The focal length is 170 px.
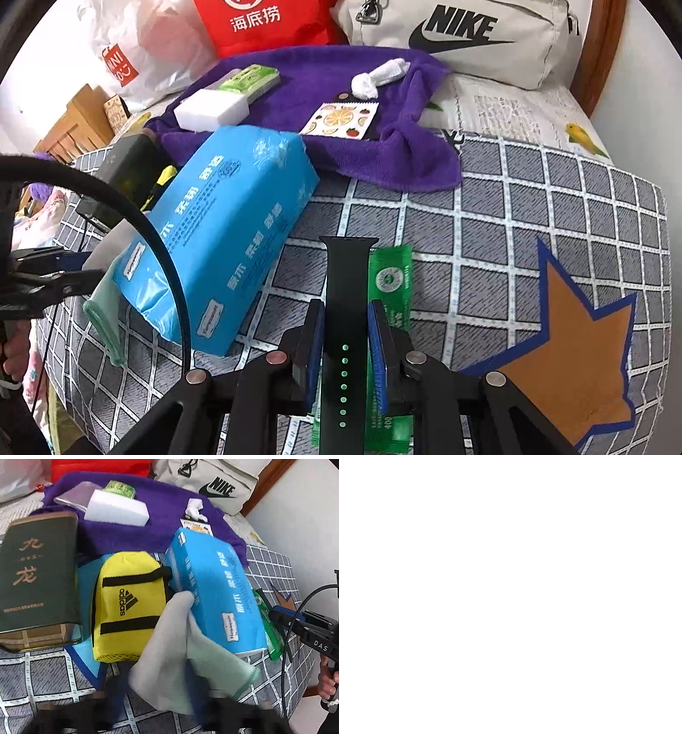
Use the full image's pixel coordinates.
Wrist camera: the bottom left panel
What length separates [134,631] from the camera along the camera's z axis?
0.130 metres

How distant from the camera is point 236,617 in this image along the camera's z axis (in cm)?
14.7

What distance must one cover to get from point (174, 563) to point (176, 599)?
0.260 ft

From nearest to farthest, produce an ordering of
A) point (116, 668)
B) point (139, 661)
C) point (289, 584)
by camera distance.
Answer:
point (139, 661) < point (116, 668) < point (289, 584)

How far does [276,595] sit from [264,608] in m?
0.115

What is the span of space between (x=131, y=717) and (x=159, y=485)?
0.412 meters

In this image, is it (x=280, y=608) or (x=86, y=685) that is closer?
(x=86, y=685)

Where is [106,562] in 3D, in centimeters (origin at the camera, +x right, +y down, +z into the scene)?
(-6.4, -3.7, 16.1)

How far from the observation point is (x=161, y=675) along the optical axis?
0.341 feet

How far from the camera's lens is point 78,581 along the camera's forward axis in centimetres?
16.2

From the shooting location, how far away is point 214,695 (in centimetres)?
7.6

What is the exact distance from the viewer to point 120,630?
13.0 centimetres

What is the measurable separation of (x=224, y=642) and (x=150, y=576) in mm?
88

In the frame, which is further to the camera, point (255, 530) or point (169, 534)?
point (255, 530)

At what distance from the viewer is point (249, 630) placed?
0.483 ft

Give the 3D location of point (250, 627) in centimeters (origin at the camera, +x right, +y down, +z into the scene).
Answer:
(8.1, 2.8, 15.0)

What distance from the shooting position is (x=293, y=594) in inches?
15.77

